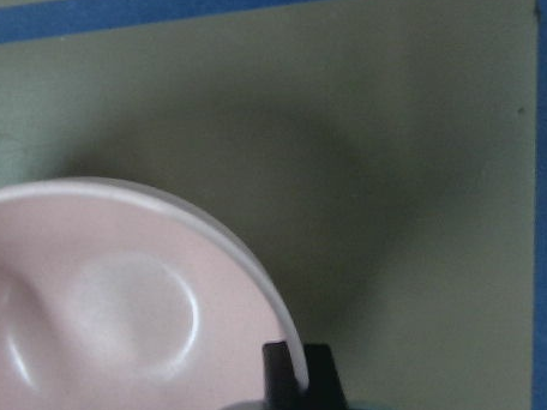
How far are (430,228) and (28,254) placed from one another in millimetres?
137

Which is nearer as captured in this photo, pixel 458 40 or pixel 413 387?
pixel 458 40

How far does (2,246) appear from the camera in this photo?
18.4cm

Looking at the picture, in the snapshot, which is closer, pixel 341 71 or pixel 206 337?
pixel 341 71

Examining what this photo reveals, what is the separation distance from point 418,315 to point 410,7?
0.338ft

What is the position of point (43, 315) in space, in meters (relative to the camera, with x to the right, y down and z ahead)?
(-0.083, 0.040, 0.200)

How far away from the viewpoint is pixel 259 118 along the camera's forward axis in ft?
0.569

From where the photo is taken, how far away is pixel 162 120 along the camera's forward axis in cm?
17.2

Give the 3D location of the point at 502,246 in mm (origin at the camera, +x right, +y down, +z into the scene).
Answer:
(77, 14, 191)

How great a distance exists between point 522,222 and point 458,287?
30 millimetres

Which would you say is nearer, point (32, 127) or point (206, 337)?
point (32, 127)

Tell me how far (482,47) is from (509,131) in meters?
0.028

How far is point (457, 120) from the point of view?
6.98 inches

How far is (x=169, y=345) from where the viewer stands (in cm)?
20.8

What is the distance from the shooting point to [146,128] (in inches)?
6.81

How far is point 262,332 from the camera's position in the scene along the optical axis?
0.194m

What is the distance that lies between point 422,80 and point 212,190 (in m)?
0.074

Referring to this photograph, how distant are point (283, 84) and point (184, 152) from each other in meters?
0.038

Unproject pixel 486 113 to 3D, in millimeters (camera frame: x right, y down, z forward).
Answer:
(67, -29, 177)

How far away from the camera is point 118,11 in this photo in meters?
0.162

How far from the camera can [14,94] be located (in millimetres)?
168
